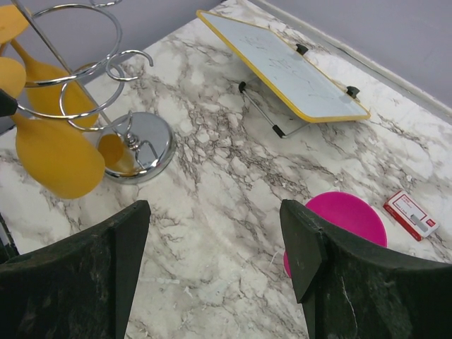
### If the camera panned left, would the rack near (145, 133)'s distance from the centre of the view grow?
No.

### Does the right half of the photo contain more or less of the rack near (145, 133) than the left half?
Less.

